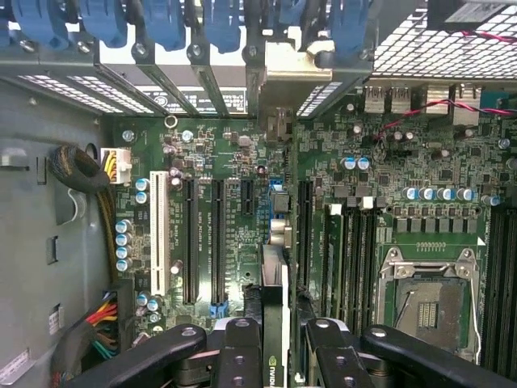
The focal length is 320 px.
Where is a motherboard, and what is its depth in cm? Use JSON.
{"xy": [383, 209], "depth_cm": 23.0}
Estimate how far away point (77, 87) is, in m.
0.144
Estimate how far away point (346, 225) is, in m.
0.227
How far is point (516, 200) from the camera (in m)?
0.218
